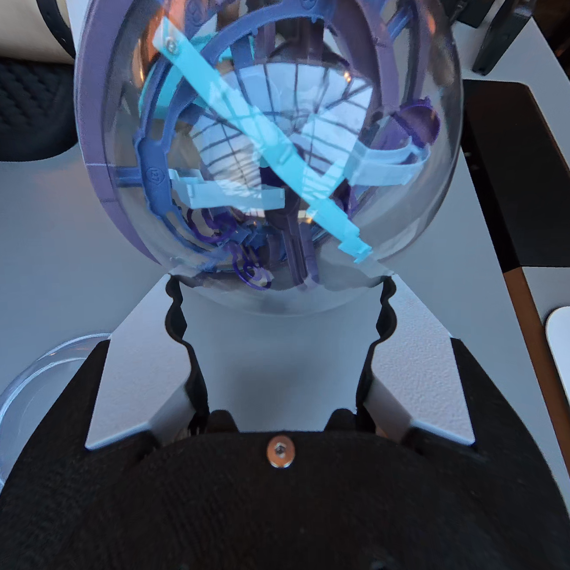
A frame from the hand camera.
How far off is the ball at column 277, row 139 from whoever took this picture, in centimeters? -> 7.2 cm
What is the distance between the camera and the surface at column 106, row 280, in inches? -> 7.6 in
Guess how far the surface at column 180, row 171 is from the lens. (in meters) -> 0.083 m
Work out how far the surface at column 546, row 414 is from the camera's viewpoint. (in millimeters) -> 178 mm
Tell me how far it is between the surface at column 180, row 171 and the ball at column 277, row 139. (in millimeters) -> 36 mm
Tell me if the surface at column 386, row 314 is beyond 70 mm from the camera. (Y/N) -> Y
